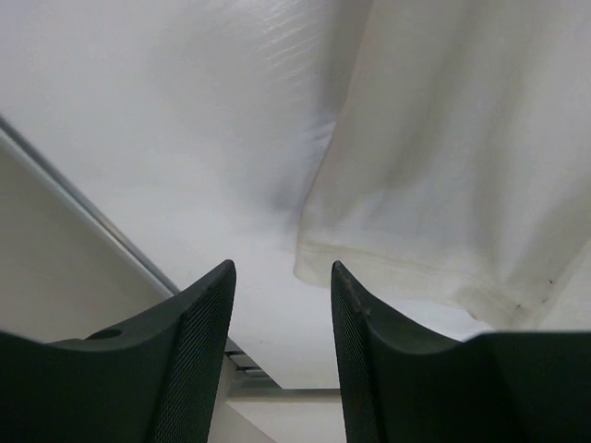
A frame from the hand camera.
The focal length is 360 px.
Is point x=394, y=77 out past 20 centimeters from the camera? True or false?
false

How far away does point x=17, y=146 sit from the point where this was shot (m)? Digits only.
0.187

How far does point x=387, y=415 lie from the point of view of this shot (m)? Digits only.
0.062

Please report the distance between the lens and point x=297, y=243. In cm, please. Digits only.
19.1

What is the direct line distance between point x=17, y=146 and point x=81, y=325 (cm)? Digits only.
12.1

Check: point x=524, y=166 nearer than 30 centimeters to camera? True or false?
true

